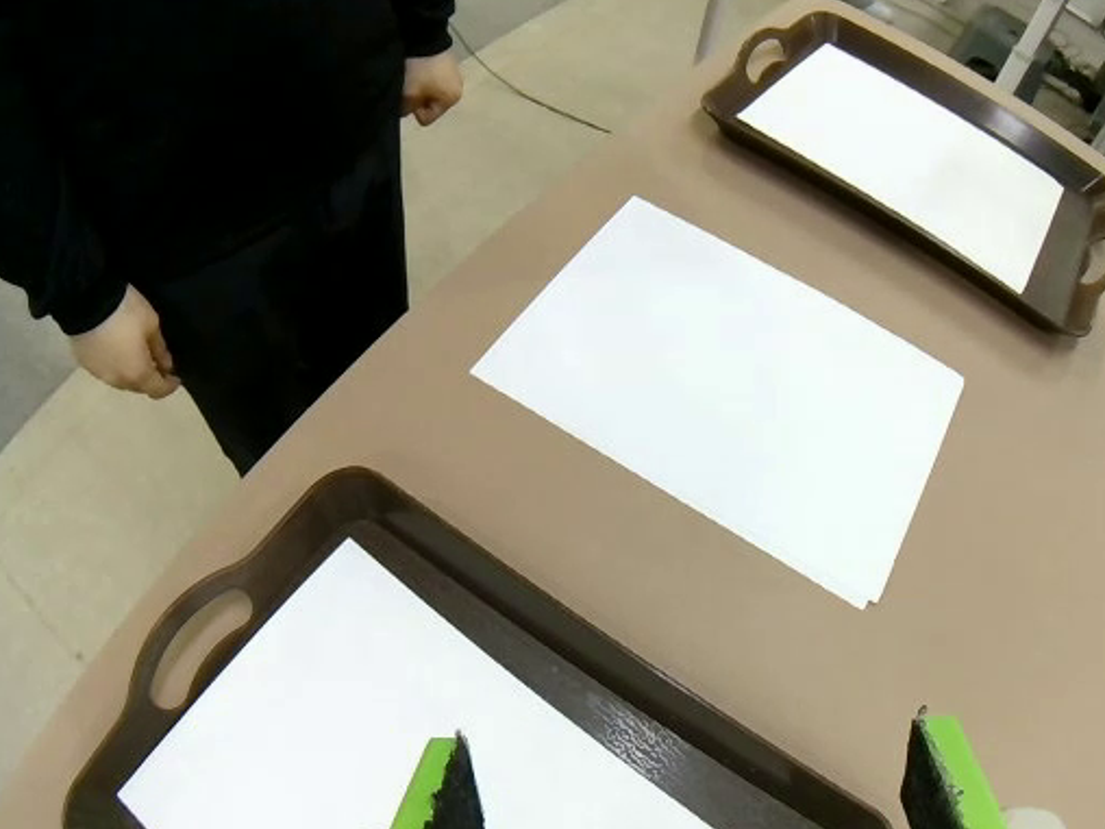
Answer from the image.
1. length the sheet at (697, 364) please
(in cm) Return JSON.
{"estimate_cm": 29.8}
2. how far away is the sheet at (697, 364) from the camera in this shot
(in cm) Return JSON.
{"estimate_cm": 53.4}
